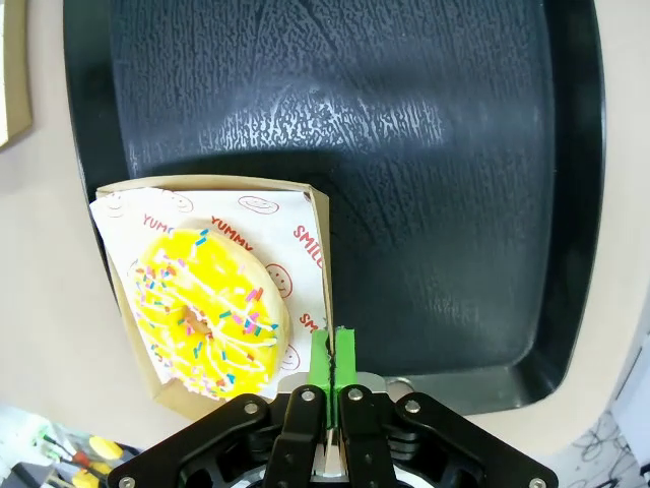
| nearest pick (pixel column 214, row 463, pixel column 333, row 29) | pixel column 214, row 463 |
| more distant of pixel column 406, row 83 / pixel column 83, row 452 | pixel column 83, row 452 |
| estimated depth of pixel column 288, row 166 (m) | 0.189 |
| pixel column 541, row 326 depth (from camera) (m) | 0.210 |
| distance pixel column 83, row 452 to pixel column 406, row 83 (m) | 0.889 |
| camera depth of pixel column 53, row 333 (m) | 0.271 |
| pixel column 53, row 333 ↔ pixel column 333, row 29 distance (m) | 0.339 |
